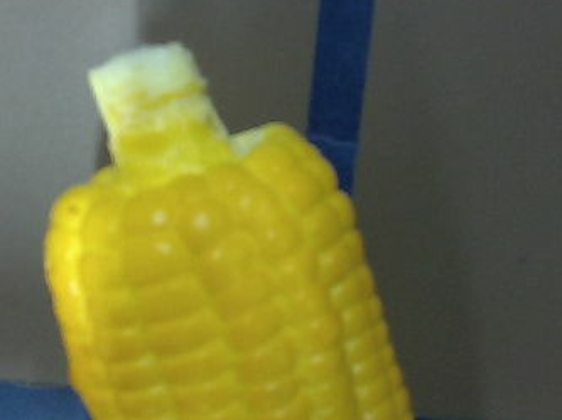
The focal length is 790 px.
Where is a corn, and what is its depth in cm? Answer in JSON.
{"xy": [238, 376], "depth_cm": 11.9}
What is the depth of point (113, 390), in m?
0.122
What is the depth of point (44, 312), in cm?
17.2
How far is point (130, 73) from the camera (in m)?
0.123
